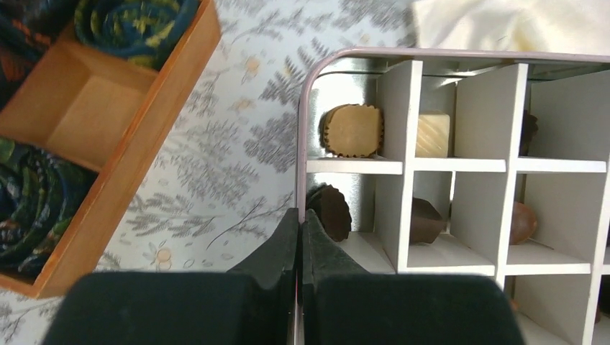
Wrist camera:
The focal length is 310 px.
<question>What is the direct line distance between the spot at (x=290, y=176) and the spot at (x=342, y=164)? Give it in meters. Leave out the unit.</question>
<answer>0.16</answer>
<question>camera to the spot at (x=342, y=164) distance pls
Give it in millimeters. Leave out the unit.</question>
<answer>124</answer>
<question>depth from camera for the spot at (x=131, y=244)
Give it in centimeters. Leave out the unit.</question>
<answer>25</answer>
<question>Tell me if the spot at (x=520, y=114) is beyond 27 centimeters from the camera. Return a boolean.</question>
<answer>false</answer>
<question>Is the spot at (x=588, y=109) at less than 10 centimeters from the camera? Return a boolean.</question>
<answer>false</answer>
